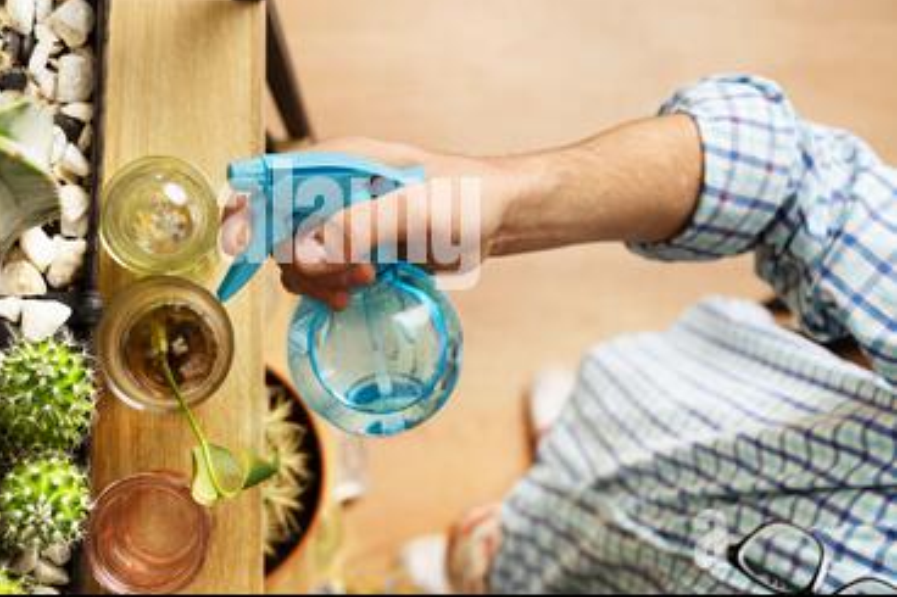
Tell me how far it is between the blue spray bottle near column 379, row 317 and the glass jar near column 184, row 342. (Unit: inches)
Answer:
~4.6 inches
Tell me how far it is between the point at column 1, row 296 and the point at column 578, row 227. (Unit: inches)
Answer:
~14.7 inches
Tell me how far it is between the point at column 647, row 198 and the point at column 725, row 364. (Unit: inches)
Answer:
~9.1 inches
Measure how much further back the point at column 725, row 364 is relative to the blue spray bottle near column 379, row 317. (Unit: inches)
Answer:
~10.5 inches
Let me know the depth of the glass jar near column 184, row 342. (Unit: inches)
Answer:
~38.6 inches
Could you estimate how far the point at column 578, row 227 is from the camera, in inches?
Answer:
~41.9 inches
